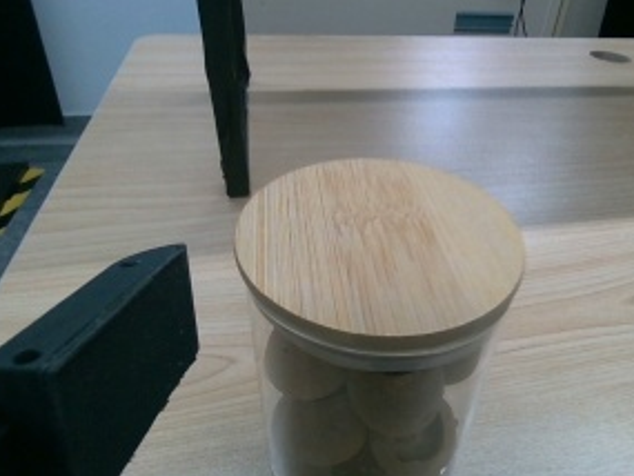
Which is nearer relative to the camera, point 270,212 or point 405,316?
point 405,316

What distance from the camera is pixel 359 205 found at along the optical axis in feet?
0.433

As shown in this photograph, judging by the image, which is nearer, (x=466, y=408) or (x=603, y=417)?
(x=466, y=408)

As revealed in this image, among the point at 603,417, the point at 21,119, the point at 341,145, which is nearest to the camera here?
the point at 603,417

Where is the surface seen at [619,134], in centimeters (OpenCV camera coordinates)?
(27.1, -9.3, 40.1)

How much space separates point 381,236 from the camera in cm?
12.0

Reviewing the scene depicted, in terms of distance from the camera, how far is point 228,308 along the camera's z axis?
0.237 metres

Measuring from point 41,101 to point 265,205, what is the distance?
5.356ft

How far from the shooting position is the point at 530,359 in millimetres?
204

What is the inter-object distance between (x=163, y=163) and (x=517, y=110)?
1.047 feet

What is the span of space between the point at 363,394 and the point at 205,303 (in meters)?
0.146

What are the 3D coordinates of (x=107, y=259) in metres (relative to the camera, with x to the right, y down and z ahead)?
(-0.112, 0.011, 0.276)

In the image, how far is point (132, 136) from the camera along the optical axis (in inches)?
15.55

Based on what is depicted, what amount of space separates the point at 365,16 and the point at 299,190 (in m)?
1.619

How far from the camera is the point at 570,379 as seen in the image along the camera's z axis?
0.195 m

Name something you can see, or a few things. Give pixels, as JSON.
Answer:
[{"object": "clear glass jar", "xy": [374, 330]}]

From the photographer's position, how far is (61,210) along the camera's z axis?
1.022ft

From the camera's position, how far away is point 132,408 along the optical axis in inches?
3.08
